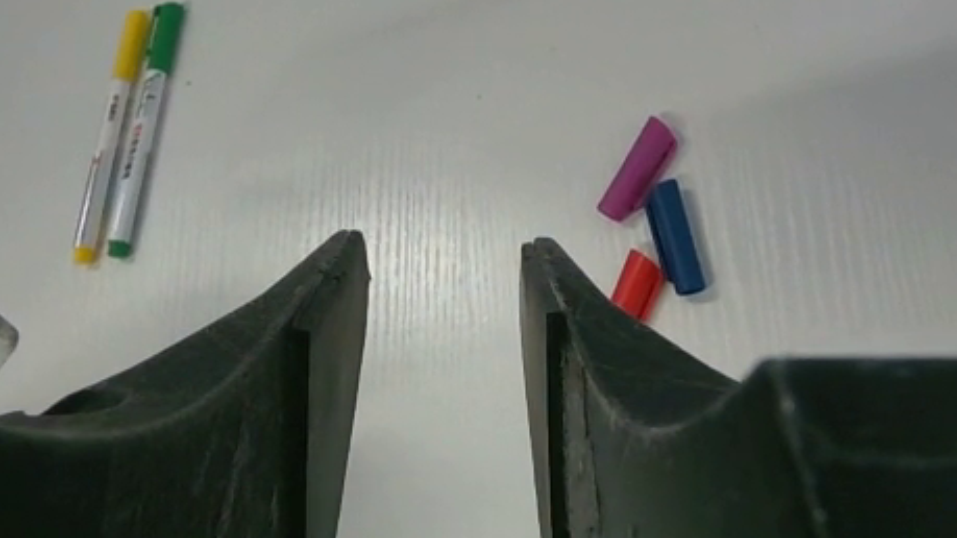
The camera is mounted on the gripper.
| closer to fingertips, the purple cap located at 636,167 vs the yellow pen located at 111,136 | The purple cap. |
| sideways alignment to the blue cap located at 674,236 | 8 centimeters right. |
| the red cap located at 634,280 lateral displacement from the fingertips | 6 centimeters right. |
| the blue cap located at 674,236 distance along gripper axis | 8 centimeters. |
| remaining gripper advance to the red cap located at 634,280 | 7 centimeters. |
